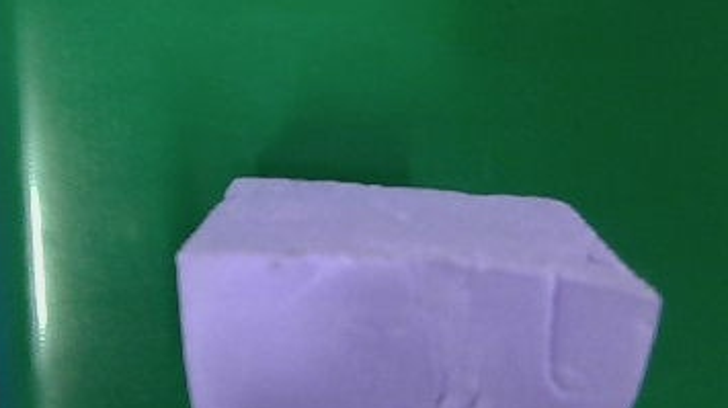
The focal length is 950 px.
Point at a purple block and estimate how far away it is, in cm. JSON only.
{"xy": [415, 359], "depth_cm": 12.5}
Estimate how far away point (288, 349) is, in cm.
12.6
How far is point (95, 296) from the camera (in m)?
0.186
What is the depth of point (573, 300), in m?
0.123
